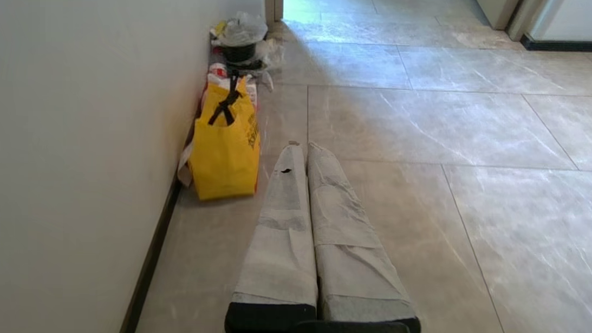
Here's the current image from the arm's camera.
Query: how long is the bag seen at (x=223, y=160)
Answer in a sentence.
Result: I'd guess 30.8 centimeters.
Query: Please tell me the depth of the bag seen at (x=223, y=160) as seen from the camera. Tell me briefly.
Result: Looks like 86.5 centimeters.
